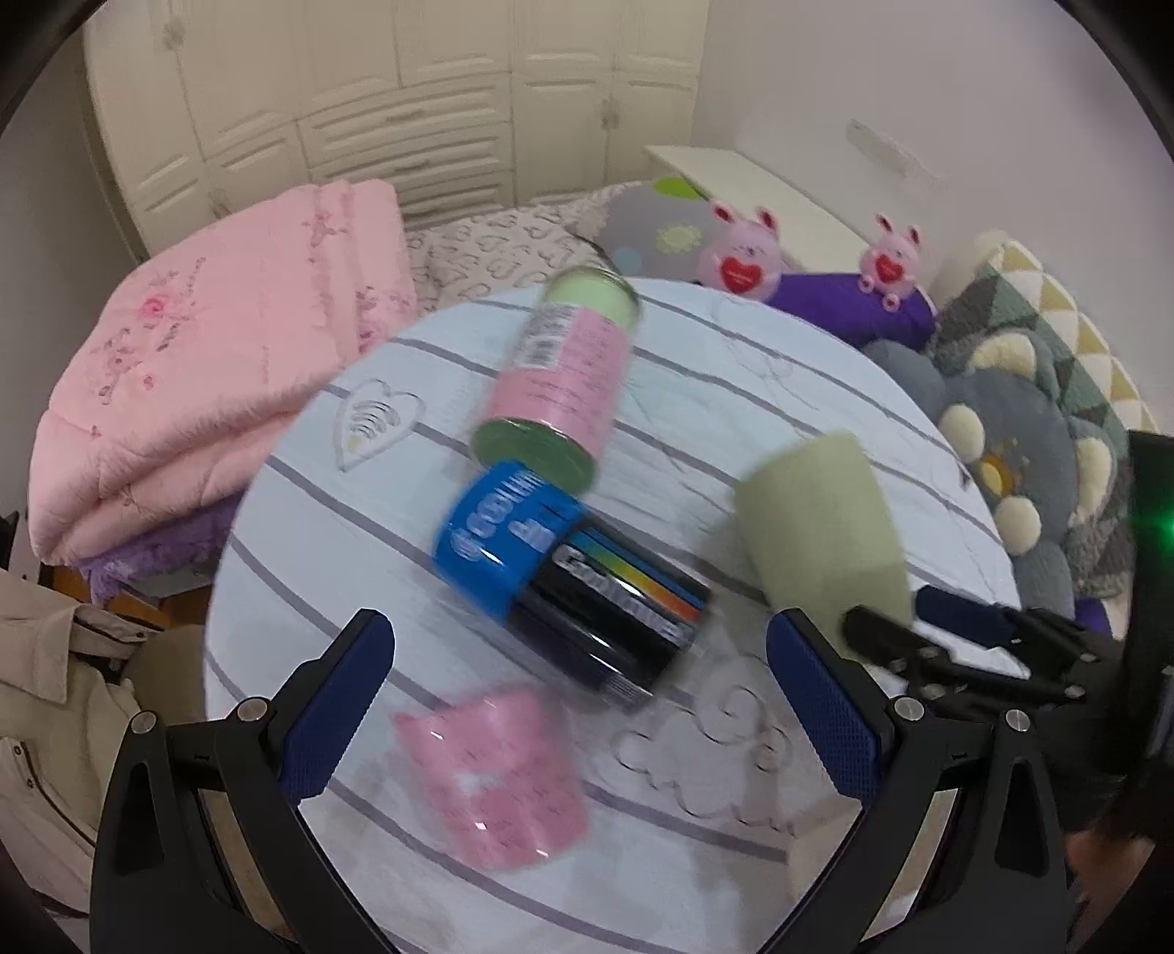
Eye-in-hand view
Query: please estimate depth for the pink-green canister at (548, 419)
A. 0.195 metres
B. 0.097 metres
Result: A
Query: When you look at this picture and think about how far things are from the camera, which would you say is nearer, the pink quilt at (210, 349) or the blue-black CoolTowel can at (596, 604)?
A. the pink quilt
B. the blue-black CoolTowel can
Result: B
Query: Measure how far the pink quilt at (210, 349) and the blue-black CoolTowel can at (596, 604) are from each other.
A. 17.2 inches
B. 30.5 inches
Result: B
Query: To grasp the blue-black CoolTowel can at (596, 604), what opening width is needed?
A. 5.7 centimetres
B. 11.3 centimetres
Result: A
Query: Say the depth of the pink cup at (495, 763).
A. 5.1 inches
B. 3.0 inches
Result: A
